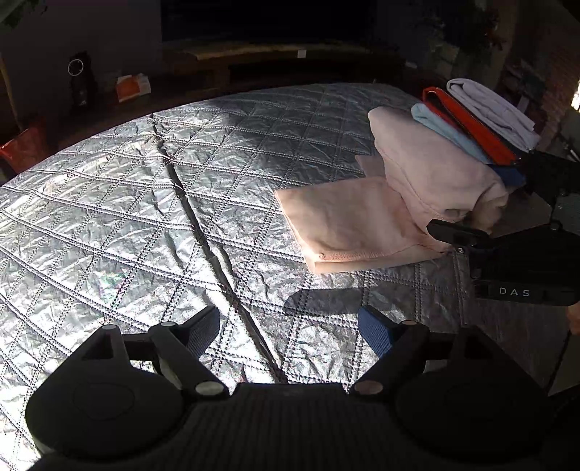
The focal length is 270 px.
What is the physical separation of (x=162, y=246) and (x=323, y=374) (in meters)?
0.18

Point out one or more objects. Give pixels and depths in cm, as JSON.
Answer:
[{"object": "pink garment", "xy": [365, 224], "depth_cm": 27.0}, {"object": "silvery quilted bedspread", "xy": [145, 202], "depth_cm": 26.4}]

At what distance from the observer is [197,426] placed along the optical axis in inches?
1.83

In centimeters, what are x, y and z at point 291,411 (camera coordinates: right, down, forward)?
(0.1, 3.7, 5.3)

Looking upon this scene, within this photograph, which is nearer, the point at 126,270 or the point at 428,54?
the point at 126,270

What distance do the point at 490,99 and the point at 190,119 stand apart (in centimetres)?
45.5

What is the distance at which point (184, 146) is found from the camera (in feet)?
1.10

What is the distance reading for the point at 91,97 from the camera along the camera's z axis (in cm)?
69.1

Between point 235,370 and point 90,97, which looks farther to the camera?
point 90,97

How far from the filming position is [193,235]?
239mm

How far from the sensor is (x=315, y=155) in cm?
33.8

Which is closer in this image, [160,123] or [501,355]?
[501,355]

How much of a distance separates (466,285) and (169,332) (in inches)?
10.62

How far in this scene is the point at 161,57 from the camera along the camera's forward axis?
0.75 meters

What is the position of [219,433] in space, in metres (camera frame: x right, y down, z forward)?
(-0.014, 0.039, 0.045)

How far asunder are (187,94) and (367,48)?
90.1 centimetres

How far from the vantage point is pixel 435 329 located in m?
0.20

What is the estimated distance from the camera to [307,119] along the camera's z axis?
1.336 ft
